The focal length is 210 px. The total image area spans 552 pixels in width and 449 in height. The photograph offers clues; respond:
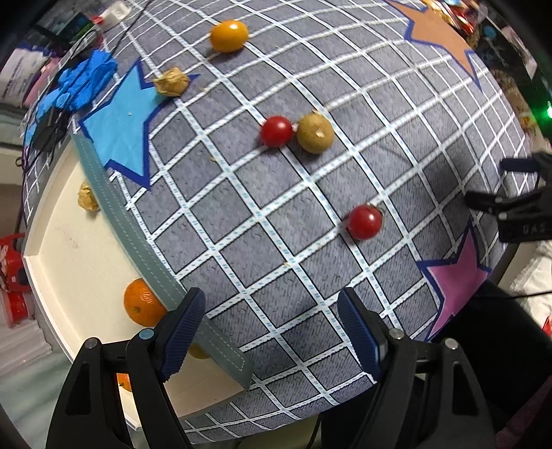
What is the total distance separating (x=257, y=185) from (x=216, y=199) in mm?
30

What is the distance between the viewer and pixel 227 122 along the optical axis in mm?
137

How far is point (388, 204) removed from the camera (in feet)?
0.439

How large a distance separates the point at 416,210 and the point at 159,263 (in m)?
0.199

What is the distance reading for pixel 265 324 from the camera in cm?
14.4

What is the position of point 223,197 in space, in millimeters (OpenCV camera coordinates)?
(-33, -26, 140)

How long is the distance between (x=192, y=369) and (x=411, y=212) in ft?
0.722

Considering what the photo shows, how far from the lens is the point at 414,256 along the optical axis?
0.134 metres

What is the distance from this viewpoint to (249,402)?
0.148 m

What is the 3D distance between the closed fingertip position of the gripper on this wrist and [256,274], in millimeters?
17

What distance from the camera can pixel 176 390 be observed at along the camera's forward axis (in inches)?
6.01

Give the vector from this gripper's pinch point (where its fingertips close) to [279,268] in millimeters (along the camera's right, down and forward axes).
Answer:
(5, -13, 10)

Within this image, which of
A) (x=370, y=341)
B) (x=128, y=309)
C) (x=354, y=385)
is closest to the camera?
(x=370, y=341)

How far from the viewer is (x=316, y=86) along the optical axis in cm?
13.0

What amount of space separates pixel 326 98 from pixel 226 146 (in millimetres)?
83

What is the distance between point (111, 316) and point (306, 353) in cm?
18.4

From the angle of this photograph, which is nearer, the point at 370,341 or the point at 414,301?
the point at 370,341

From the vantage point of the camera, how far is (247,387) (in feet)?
0.380

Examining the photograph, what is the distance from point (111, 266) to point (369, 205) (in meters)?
0.211

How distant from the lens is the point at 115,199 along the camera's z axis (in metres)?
0.138

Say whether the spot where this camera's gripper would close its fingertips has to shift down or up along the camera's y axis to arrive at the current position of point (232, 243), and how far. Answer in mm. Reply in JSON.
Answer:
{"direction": "up", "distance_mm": 29}

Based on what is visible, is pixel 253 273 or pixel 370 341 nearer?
pixel 370 341

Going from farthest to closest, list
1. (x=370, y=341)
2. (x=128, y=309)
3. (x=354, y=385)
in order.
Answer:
(x=354, y=385) → (x=128, y=309) → (x=370, y=341)

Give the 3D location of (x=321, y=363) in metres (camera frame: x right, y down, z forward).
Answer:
(0.039, 0.102, 0.142)

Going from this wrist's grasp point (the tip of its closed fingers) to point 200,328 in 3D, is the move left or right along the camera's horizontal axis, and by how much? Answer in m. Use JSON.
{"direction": "left", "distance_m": 0.048}

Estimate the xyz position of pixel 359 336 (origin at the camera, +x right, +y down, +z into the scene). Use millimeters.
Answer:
(40, 46, 83)

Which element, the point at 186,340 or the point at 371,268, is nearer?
the point at 186,340
